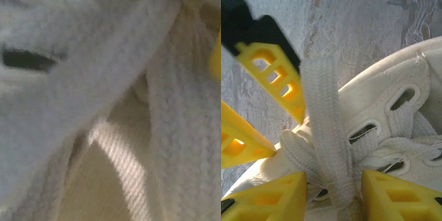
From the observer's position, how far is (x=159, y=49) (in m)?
0.08

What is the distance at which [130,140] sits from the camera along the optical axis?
8.6cm

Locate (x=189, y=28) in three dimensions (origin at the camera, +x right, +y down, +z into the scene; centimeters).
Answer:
(1.5, -1.5, 7.7)

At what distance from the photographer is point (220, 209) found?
7.6cm

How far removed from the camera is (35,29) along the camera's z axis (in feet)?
0.30

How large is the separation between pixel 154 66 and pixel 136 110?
1.2 cm

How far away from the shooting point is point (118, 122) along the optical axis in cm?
8.5

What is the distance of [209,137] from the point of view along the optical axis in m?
0.07

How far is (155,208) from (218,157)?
0.87 inches

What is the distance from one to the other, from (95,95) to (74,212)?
3.3cm

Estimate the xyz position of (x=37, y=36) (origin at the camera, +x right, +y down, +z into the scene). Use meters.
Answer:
(-0.014, -0.015, 0.090)

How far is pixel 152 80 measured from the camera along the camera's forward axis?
7.6 cm

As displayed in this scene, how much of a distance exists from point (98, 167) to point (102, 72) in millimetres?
24

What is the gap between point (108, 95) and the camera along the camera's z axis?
7.2 centimetres

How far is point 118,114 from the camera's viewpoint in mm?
85

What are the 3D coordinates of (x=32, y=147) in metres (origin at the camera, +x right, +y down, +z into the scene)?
(-0.012, 0.006, 0.069)
